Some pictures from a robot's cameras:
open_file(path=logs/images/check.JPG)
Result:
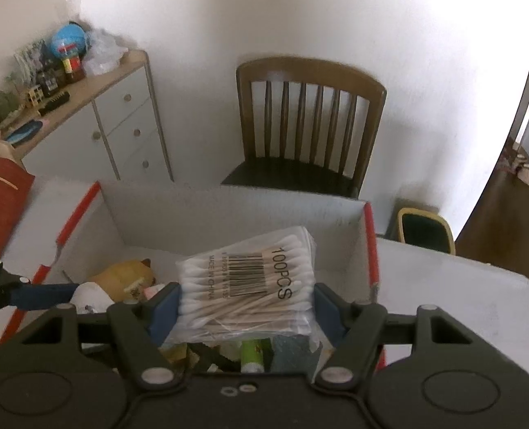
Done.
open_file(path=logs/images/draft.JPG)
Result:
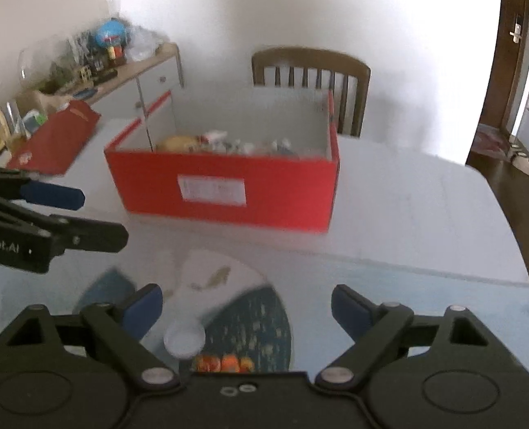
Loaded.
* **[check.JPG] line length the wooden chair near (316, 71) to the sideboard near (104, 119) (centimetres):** 63.6
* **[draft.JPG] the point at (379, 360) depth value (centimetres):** 6.4
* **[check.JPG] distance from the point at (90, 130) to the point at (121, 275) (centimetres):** 63.1
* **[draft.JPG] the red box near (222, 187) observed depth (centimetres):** 34.0
